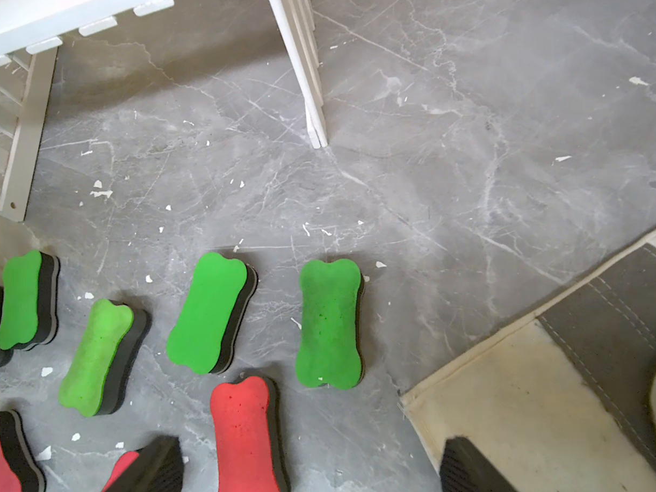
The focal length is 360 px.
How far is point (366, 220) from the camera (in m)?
0.251
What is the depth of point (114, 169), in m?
0.323
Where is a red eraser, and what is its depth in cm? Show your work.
Position in the image: (252, 479)
Endpoints: (217, 455), (279, 447)
Size in pixels = √((279 − 217)² + (455 − 447)²) = 63 px
True size ≈ 3.6 cm
Depth = focal length × true size ÷ size in pixels = 360 × 3.6 ÷ 63 = 20.6 cm
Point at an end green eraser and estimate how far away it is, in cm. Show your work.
Position in the image: (94, 383)
Endpoints: (77, 351), (131, 369)
Size in pixels = √((131 − 77)² + (369 − 351)²) = 57 px
True size ≈ 3.8 cm
Depth = focal length × true size ÷ size in pixels = 360 × 3.8 ÷ 57 = 24.0 cm
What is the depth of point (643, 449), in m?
0.176
